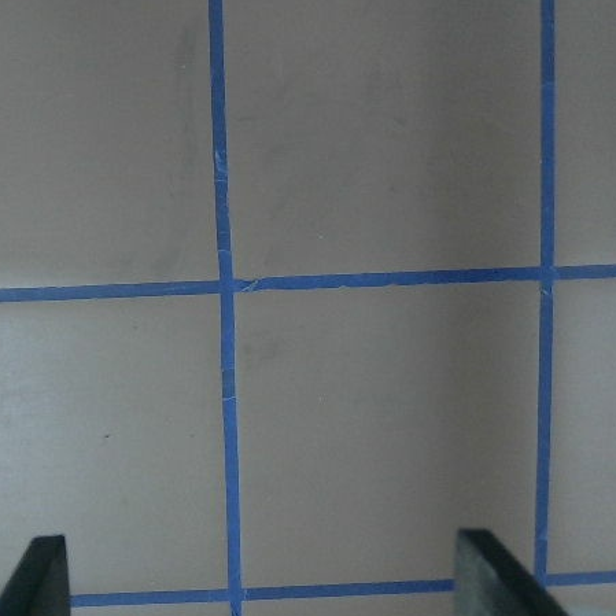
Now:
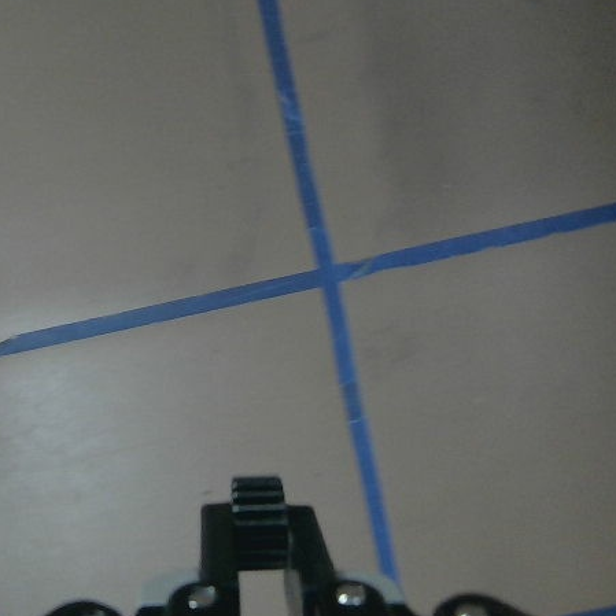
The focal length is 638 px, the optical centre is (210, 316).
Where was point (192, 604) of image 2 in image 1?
on the gripper
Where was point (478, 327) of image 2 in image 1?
[329, 344]
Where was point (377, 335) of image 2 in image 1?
[256, 337]
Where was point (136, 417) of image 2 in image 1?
[66, 368]
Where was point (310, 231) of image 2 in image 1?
[218, 251]
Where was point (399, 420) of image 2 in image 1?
[263, 405]
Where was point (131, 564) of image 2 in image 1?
[39, 485]
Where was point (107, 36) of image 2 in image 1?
[99, 89]
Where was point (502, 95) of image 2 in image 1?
[366, 181]
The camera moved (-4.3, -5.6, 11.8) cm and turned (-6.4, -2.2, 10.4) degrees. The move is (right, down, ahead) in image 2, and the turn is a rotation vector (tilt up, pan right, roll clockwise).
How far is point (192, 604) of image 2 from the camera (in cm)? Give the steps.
In image 1: it moves with the camera, so can't triangulate
Estimated depth ~ 11.1 cm
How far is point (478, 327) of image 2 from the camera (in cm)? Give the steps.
In image 1: (329, 344)
Lens distortion: small
Corrected for the turn = (329, 344) rotated by (6.4, 2.2, -10.4) degrees = (352, 249)
Parallax in x = 352 - 478 = -126 px
Pixels from centre = 352 - 210 = 142 px
Depth = (focal length * move right - pixels from centre * move ahead) / parallax = (638 * (-4.3) - 142 * 11.8) / (-126) = (-2743.4 - 1675.6) / (-126) = -4419 / (-126) = 35.1 cm
